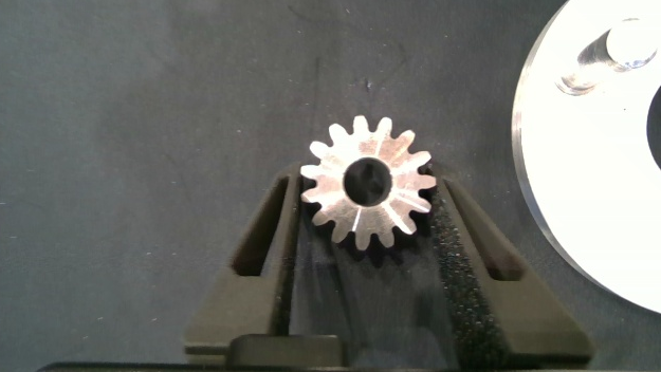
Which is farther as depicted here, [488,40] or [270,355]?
[488,40]

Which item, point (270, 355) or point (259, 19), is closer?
point (270, 355)

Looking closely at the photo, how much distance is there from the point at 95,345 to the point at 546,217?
0.178 metres

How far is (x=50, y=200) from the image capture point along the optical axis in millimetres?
134

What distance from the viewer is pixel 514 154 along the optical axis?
12.8cm

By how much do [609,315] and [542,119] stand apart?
78 mm

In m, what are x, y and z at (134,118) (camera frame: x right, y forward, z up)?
(-0.076, 0.133, 0.026)

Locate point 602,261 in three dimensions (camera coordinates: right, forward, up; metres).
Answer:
(0.099, 0.123, -0.027)

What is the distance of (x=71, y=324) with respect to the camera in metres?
0.134

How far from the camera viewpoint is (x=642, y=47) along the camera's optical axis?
0.098 metres

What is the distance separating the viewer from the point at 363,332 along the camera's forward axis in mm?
131

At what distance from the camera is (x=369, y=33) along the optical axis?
0.130 m

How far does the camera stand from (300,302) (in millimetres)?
131

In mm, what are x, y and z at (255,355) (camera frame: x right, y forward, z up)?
(-13, 60, -30)

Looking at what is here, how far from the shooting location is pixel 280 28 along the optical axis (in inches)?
5.18

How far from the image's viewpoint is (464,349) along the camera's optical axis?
0.084 metres

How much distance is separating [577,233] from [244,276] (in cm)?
11.8

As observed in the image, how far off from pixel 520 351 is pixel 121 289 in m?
0.137

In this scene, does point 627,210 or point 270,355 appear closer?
point 270,355

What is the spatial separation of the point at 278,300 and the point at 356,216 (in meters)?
0.049

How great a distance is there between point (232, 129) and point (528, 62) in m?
0.114
